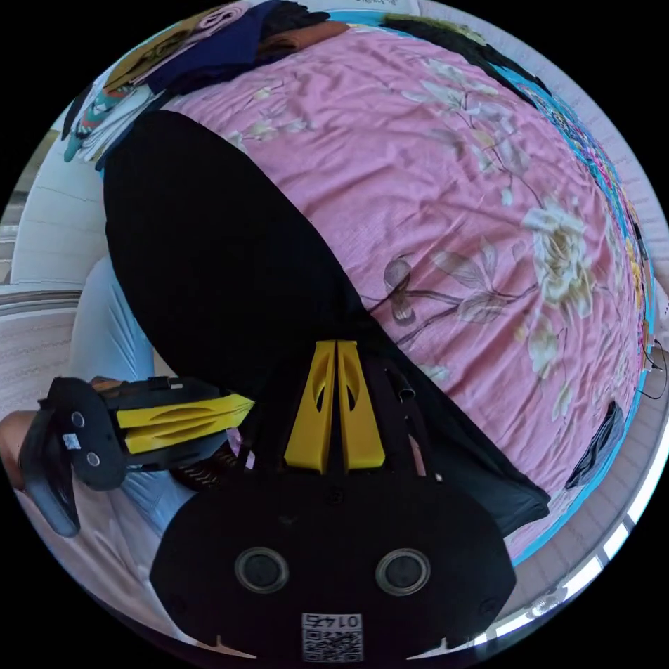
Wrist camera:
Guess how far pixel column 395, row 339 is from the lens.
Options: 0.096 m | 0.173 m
0.173 m
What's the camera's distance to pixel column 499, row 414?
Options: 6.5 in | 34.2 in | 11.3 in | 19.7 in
6.5 in
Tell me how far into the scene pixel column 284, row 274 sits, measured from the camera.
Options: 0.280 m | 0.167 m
0.167 m
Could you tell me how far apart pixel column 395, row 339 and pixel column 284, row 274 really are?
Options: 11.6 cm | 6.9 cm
11.6 cm
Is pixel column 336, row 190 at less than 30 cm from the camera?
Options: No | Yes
Yes
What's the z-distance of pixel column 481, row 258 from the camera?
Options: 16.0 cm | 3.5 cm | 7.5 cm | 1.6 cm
16.0 cm
